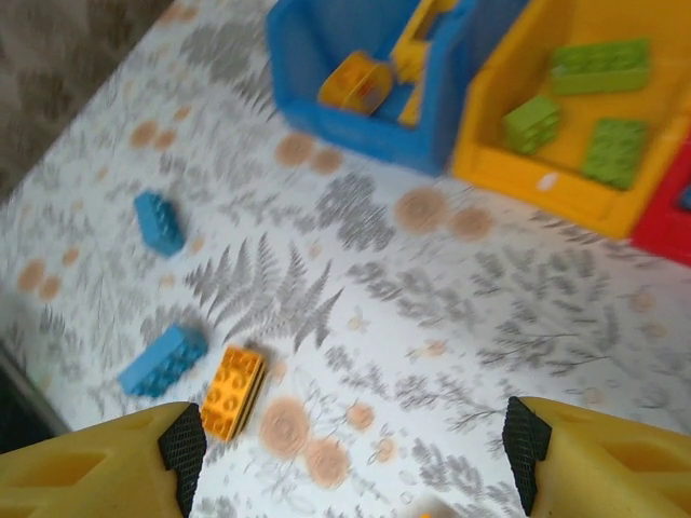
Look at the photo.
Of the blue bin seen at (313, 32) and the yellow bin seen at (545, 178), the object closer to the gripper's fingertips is the yellow bin.
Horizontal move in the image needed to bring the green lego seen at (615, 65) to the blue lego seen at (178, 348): left.
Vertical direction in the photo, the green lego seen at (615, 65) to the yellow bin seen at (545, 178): down.
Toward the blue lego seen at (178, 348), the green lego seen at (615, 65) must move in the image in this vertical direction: down.
